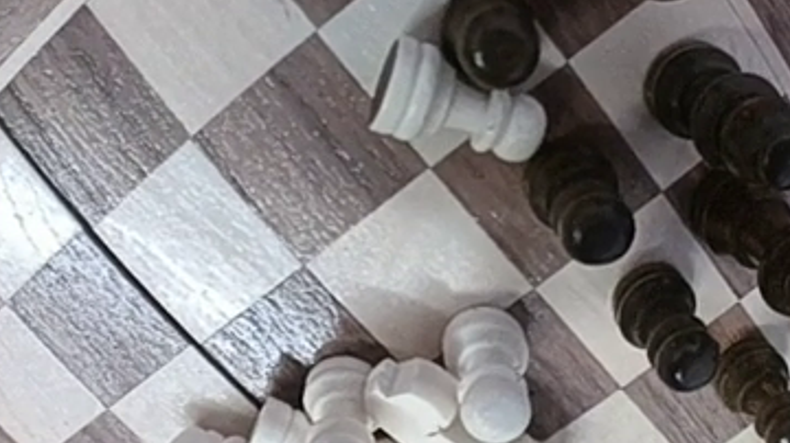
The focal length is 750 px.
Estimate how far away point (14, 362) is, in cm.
13.4
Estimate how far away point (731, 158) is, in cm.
10.0
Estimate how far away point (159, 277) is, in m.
0.13
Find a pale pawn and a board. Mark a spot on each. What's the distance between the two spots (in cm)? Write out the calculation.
Pale pawn: pixel (422, 101), depth ≈ 11.2 cm
Board: pixel (150, 202), depth ≈ 12.8 cm
Gap in the image plane ≈ 5.4 cm
Depth gap = 12.8 - 11.2 = 1.6 cm
Distance = √(gap in the image plane² + depth gap²) = √(5.4² + 1.6²) = 5.6 cm
